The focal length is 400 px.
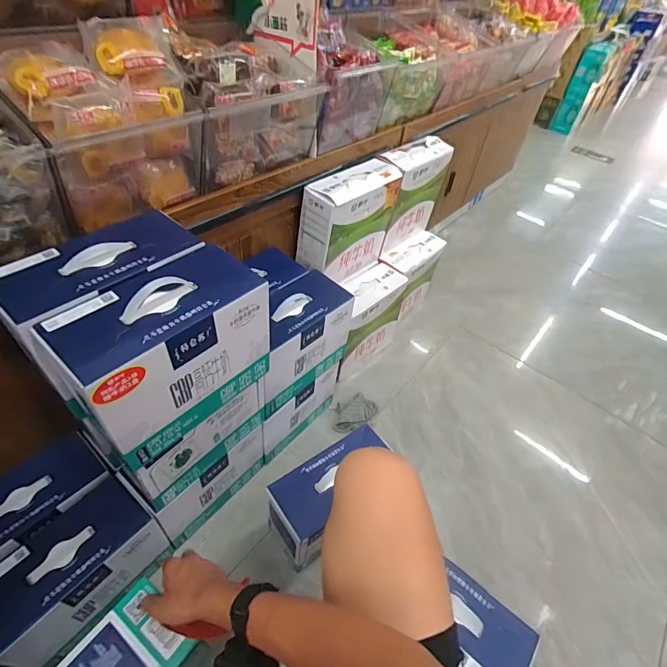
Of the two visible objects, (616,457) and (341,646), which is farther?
(616,457)

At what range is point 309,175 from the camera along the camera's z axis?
0.936 meters

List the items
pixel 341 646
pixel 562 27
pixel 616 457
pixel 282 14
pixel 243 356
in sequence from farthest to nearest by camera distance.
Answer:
pixel 562 27 → pixel 616 457 → pixel 282 14 → pixel 243 356 → pixel 341 646

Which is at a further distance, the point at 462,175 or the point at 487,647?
the point at 462,175

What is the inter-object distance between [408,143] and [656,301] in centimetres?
129.8

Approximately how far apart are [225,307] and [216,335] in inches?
1.69

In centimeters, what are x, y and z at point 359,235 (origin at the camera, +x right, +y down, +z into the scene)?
(6.9, -25.5, 104.7)

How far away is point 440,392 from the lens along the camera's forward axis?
1216 mm

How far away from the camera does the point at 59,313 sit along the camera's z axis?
0.510 m

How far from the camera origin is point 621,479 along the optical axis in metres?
1.091

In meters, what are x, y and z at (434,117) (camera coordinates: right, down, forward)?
(0.303, -0.650, 1.209)

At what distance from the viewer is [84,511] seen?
0.745m

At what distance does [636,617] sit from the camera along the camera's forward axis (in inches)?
34.25

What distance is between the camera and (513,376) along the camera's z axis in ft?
4.263

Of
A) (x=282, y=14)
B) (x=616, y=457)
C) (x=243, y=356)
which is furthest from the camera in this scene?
(x=616, y=457)

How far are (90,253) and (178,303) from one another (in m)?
0.157

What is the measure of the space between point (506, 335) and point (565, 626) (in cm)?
91.9

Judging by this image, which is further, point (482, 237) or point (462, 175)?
point (482, 237)

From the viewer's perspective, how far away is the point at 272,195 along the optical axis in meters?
0.883

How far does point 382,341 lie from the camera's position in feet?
4.239

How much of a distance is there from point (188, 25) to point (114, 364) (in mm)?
741

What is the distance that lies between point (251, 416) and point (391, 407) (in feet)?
1.565

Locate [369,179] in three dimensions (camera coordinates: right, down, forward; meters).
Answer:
(0.085, -0.368, 0.963)
